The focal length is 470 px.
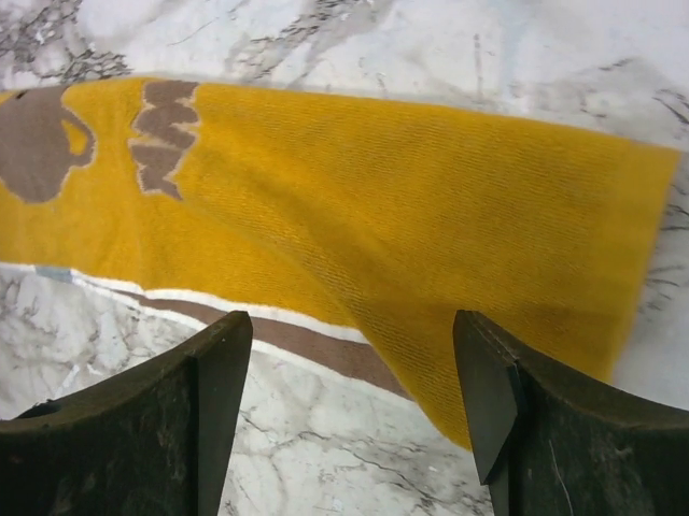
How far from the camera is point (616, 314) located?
147 mm

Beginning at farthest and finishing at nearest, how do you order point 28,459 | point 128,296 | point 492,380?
point 128,296, point 492,380, point 28,459

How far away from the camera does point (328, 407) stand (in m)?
0.228

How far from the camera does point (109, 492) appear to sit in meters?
0.070

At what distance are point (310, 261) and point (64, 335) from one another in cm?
25.7

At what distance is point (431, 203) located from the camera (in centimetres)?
17.3

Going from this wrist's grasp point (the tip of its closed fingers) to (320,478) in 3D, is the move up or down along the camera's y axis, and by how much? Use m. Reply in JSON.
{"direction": "down", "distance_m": 0.095}

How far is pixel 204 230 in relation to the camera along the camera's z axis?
0.240 metres

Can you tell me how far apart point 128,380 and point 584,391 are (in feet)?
0.277

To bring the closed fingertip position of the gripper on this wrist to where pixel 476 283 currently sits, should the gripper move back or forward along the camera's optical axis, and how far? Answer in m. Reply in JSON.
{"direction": "forward", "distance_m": 0.020}

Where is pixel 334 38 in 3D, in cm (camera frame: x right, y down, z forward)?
(-0.4, -9.0, 19.2)

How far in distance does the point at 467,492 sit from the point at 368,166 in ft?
0.470

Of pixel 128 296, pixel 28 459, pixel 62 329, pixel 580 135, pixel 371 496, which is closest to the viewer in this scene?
pixel 28 459

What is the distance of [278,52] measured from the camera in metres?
0.208

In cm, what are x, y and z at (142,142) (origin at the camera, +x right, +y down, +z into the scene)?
(-10.3, -5.9, 24.5)

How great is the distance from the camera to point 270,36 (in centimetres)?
20.9

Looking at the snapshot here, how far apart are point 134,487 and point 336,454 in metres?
0.168

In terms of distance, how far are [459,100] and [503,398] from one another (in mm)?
114

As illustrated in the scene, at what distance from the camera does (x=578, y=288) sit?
0.149 m

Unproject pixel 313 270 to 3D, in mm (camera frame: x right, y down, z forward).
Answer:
(-13, 5, 198)

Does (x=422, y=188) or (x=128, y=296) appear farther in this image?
(x=128, y=296)

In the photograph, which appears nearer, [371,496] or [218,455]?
[218,455]

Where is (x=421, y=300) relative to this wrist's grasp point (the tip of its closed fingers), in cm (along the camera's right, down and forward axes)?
(2.7, -0.3, 3.1)

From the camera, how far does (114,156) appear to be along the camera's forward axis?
0.264m

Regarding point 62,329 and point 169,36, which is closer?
point 169,36

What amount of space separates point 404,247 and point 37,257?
29.8 centimetres

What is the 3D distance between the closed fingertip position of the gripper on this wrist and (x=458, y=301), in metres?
0.047
